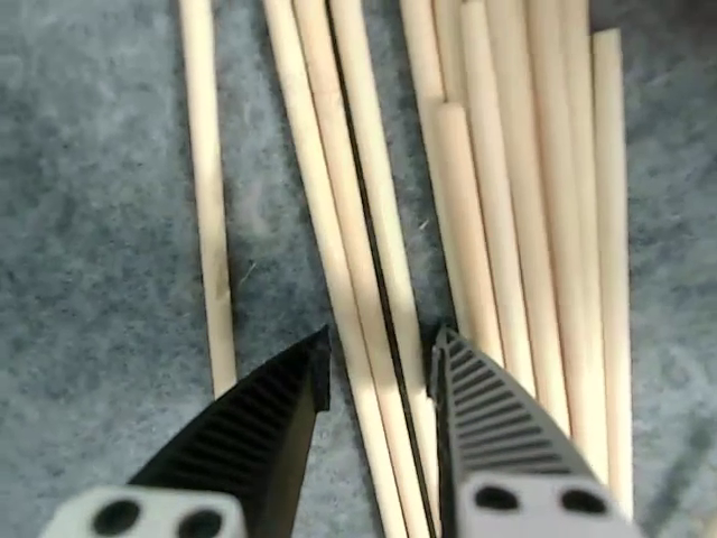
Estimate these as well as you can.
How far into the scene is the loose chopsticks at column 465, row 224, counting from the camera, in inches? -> 4.1 inches.
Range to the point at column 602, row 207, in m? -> 0.102 meters.
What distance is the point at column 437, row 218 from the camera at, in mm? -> 108 millimeters.
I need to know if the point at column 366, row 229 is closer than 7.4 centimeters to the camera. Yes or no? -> No.
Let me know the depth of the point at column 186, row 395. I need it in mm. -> 129 millimeters.
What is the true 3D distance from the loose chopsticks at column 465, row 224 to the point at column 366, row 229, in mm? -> 21 millimeters.
